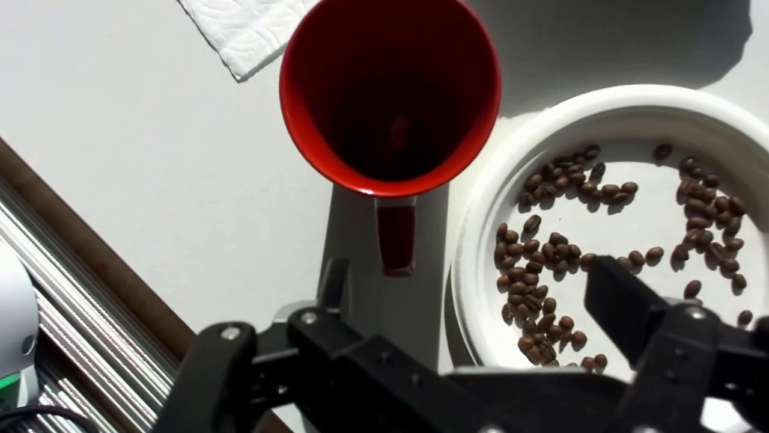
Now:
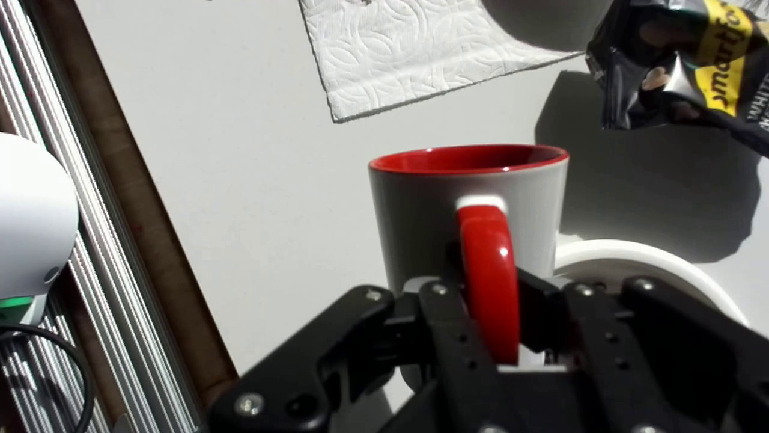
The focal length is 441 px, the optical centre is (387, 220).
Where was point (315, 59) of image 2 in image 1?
[192, 20]
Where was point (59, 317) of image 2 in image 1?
[61, 381]
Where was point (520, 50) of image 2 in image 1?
out of view
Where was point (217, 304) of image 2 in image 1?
[193, 317]
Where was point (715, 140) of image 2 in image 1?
out of view
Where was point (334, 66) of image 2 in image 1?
[214, 19]
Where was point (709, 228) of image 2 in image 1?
[699, 42]
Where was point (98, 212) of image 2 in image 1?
[49, 268]
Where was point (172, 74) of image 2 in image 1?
[50, 95]
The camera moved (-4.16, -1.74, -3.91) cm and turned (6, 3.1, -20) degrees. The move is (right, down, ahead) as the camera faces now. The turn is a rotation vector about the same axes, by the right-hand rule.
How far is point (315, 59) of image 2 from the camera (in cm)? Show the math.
Same point in image 1: (192, 20)
Lens distortion: small
Corrected for the turn = (192, 20) rotated by (-6, -3.1, 20) degrees = (244, 13)
Disparity in x = 244 - 315 = -71 px
Pixels from centre = 244 - 387 = -143 px
Depth = (focal length * move right - pixels from centre * move ahead) / disparity = (441 * (-4.16) - (-143) * (-3.91)) / (-71) = (-1834.56 - 559.13) / (-71) = -2393.69 / (-71) = 33.7 cm
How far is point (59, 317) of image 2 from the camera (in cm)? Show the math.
Same point in image 1: (61, 381)
Lens distortion: small
Corrected for the turn = (61, 381) rotated by (-6, -3.1, 20) degrees = (-36, 306)
Disparity in x = -36 - 59 = -95 px
Pixels from centre = -36 - 387 = -423 px
Depth = (focal length * move right - pixels from centre * move ahead) / disparity = (441 * (-4.16) - (-423) * (-3.91)) / (-95) = (-1834.56 - 1653.93) / (-95) = -3488.49 / (-95) = 36.7 cm
